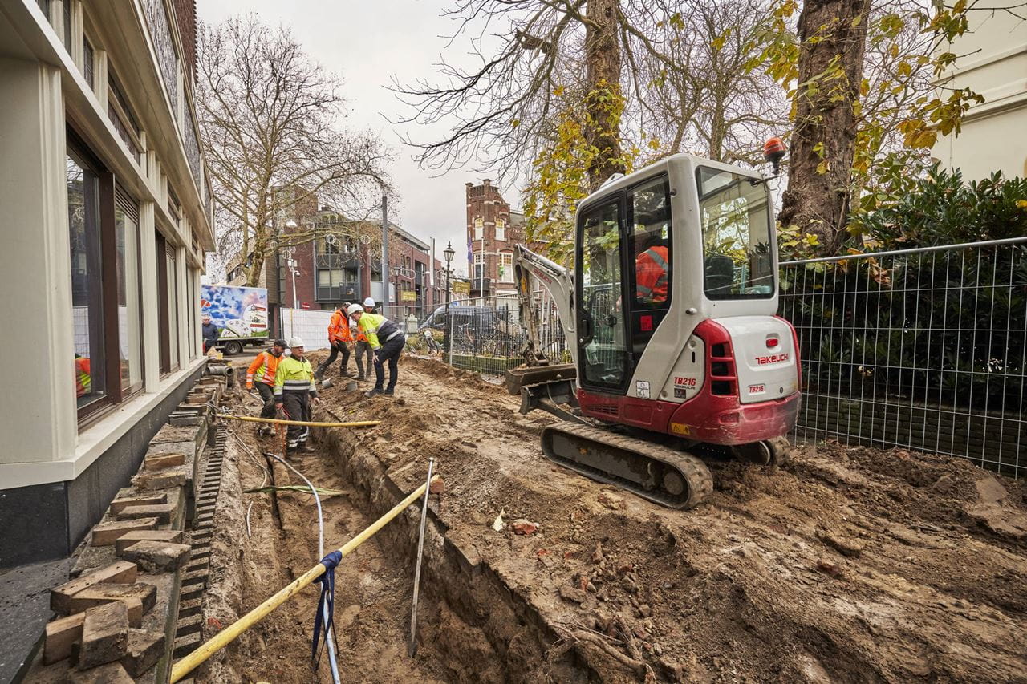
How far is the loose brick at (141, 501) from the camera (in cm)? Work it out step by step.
Edges: (108, 510), (168, 495)
True size: about 35.8 cm
Apparent size = sqrt((168 - 108)^2 + (510 - 495)^2) = 62 px
Focal length: about 480 px
Depth = focal length * true size / apparent size = 480 * 35.8 / 62 = 277.2 cm
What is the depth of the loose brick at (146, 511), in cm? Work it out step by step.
Edges: (116, 516), (174, 513)
True size: about 32.6 cm
Apparent size = sqrt((174 - 116)^2 + (516 - 513)^2) = 58 px
Depth = focal length * true size / apparent size = 480 * 32.6 / 58 = 269.8 cm
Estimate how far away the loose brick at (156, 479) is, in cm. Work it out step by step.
Edges: (131, 481), (188, 480)
True size: about 38.0 cm
Apparent size = sqrt((188 - 131)^2 + (481 - 480)^2) = 57 px
Depth = focal length * true size / apparent size = 480 * 38.0 / 57 = 320.0 cm
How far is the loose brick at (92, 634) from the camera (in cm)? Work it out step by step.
Edges: (43, 650), (130, 626)
True size: about 31.5 cm
Apparent size = sqrt((130 - 43)^2 + (650 - 626)^2) = 90 px
Depth = focal length * true size / apparent size = 480 * 31.5 / 90 = 168.0 cm
